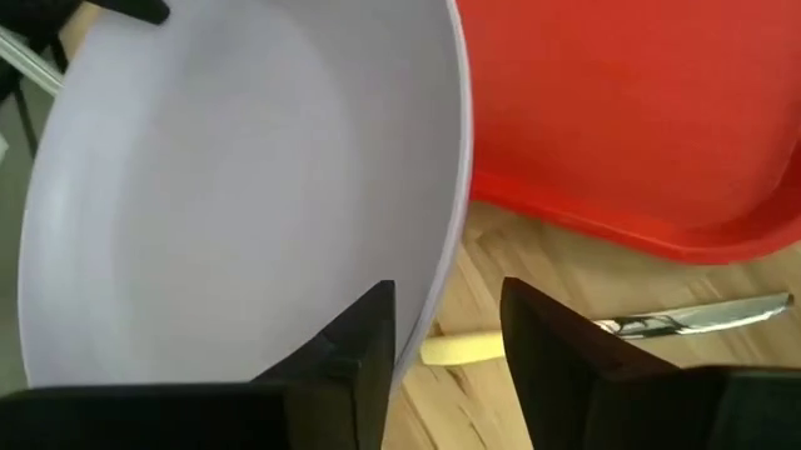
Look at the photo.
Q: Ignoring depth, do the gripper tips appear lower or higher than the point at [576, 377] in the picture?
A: higher
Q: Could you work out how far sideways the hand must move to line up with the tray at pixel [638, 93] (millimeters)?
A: 133 to the right
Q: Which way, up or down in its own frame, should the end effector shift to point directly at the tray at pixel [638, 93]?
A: up
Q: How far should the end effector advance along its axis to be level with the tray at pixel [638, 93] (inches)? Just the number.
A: 6.7
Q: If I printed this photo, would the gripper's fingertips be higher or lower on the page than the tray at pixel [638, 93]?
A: lower
